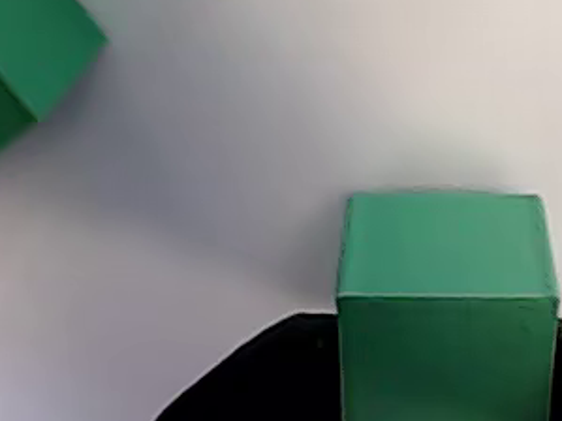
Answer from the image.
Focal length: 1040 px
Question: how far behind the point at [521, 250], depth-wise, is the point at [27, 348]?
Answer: approximately 4.0 centimeters

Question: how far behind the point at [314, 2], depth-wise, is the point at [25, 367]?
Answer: approximately 3.8 centimeters

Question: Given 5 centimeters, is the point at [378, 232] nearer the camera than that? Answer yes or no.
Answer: no

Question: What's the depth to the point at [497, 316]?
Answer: approximately 9.2 centimeters

